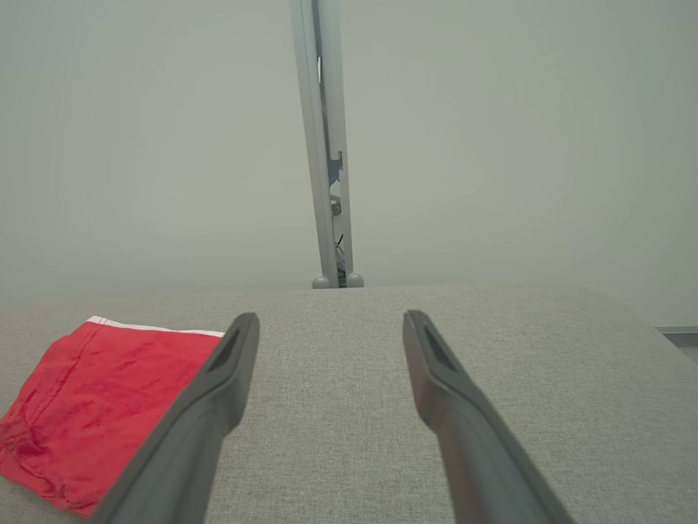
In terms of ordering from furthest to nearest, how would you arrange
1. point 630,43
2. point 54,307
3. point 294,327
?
point 630,43, point 54,307, point 294,327

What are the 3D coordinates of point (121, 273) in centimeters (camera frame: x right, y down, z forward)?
(-53.4, 2.6, 80.2)

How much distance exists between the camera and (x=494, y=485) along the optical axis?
0.193 feet

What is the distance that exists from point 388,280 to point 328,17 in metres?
0.503

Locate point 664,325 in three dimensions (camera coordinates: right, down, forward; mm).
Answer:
(731, 148, 842)

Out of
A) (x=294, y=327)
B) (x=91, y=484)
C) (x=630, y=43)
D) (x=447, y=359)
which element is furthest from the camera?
(x=630, y=43)

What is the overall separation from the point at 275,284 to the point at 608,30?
747mm

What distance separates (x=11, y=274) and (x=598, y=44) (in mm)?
1288

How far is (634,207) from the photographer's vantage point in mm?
722

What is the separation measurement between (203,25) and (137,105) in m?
0.189

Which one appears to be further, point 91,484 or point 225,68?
point 225,68

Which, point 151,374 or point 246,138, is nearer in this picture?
point 151,374

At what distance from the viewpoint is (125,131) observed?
0.675m

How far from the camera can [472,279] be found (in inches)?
31.58

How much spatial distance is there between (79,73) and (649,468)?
3.067 ft

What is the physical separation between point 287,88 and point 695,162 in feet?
2.469

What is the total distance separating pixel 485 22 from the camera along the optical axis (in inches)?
23.79

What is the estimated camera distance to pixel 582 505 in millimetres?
223

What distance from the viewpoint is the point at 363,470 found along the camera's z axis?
24.4cm

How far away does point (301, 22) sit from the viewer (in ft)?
2.005

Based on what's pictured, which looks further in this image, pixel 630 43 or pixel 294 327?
pixel 630 43

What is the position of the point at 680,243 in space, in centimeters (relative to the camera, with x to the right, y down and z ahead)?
(67.2, -3.7, 75.1)

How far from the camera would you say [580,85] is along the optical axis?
63.7cm
